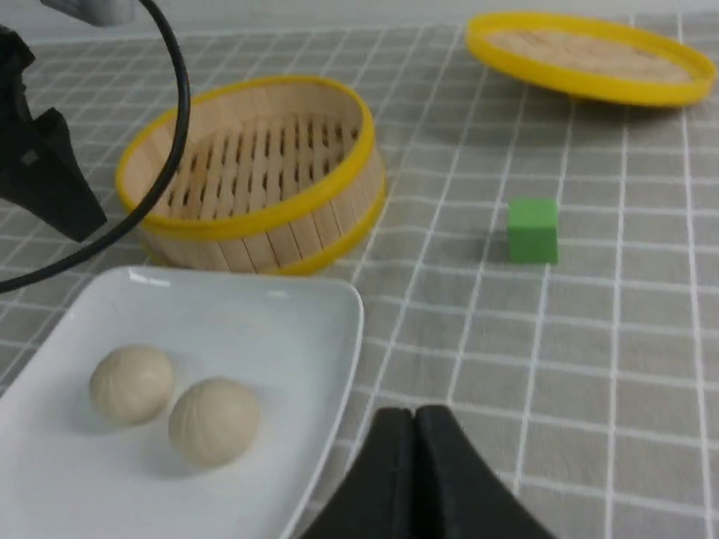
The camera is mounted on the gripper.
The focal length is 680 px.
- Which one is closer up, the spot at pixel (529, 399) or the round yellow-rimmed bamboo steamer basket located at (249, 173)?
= spot at pixel (529, 399)
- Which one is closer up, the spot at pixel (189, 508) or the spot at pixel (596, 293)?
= spot at pixel (189, 508)
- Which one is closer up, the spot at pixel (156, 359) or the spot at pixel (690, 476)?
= spot at pixel (690, 476)
